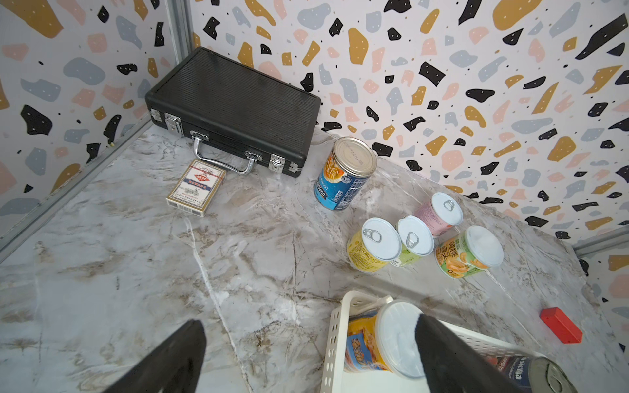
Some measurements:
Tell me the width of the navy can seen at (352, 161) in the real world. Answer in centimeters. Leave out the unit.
7.5
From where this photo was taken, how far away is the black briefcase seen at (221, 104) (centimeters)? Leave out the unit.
41.9
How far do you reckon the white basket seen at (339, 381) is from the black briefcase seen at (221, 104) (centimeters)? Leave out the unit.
44.6
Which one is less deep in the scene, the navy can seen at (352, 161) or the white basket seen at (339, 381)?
white basket
